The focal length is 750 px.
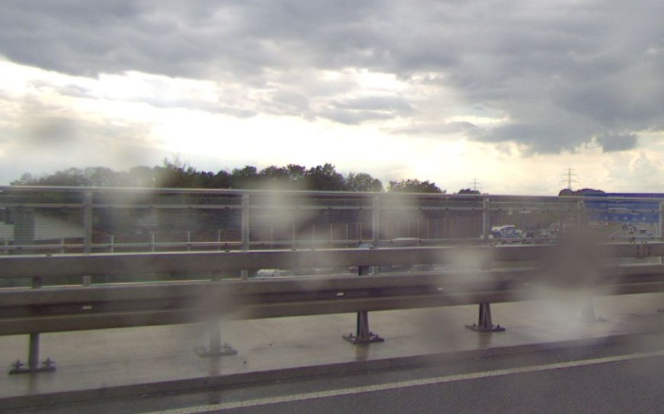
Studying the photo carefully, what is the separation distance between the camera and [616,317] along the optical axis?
766cm

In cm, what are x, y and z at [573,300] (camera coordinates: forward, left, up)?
(861, -288, -108)

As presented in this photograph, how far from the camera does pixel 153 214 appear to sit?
378 inches

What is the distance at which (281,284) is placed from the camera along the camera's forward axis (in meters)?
6.48

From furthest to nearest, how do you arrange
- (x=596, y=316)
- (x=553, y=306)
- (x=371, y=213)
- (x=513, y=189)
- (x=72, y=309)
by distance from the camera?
(x=513, y=189) → (x=371, y=213) → (x=553, y=306) → (x=596, y=316) → (x=72, y=309)

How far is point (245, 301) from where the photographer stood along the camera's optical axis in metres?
6.38

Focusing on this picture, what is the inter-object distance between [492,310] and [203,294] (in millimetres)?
3078

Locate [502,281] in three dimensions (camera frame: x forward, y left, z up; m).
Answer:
(7.30, -1.71, -0.71)

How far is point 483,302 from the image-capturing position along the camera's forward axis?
754 cm

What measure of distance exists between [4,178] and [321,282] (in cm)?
437

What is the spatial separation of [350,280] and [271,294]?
686 mm

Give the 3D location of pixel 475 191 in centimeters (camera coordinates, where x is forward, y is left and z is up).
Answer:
(1102, -216, 22)

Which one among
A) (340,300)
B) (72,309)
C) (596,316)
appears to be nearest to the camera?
(72,309)

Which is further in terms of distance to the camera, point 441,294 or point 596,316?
point 596,316

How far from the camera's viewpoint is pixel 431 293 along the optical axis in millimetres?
6958

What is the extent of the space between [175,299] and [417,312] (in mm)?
2759

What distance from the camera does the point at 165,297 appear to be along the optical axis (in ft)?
20.3

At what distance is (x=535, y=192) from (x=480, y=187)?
102 cm

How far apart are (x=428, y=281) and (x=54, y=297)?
309 centimetres

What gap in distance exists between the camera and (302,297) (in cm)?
649

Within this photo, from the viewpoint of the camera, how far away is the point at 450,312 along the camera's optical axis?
7.60m

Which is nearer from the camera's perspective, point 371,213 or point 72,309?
point 72,309
